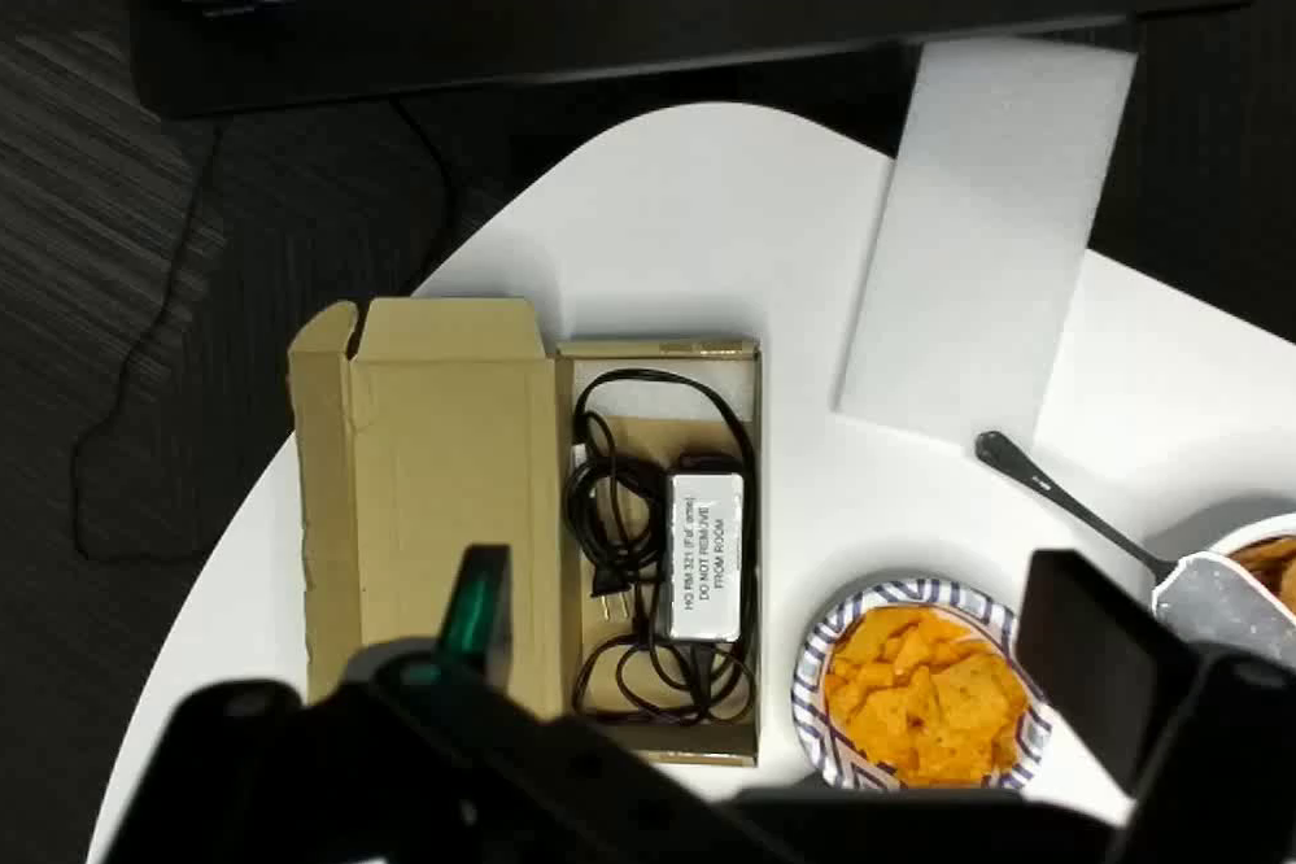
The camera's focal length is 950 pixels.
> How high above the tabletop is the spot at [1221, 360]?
~0.000m
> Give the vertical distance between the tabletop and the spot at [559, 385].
~0.039m
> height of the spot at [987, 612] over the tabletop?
~0.016m
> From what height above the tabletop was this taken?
~0.618m
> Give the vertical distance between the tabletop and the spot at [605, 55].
~0.095m
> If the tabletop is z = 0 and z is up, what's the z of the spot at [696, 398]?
~0.025m
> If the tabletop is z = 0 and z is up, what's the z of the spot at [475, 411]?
~0.061m
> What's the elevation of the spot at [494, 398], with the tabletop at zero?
~0.056m
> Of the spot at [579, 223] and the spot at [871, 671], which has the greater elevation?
the spot at [871, 671]
